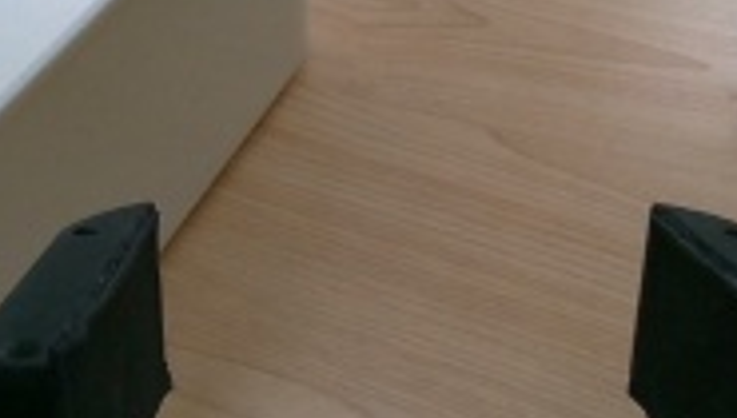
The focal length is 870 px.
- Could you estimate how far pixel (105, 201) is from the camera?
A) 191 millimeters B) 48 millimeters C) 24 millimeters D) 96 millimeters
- A) 191 millimeters
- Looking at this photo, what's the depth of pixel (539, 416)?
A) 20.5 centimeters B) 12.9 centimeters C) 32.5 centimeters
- A) 20.5 centimeters
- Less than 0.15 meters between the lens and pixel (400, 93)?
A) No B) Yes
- A) No
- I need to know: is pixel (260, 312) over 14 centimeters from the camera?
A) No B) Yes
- B) Yes
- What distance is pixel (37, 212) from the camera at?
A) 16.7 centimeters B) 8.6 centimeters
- A) 16.7 centimeters
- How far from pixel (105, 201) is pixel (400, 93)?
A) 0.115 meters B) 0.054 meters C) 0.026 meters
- A) 0.115 meters
